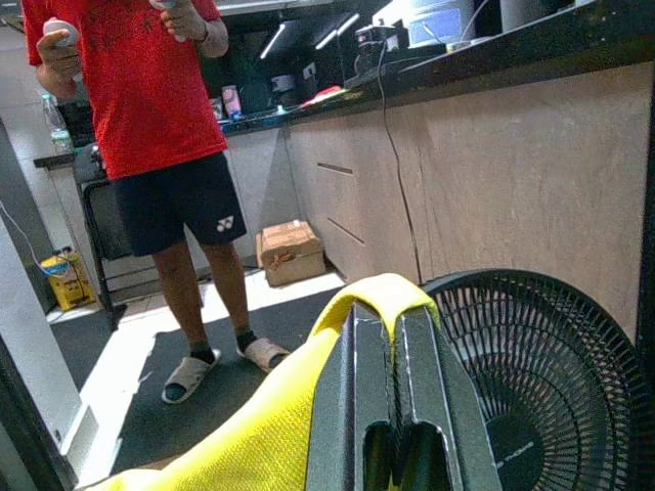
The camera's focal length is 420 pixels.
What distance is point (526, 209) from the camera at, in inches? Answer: about 25 in
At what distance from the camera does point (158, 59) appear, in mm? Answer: about 1071 mm
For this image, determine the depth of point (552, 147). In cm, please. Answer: about 55 cm
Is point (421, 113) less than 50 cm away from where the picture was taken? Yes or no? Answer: no
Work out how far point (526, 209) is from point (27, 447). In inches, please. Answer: about 45 in
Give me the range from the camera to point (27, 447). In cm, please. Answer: about 95 cm
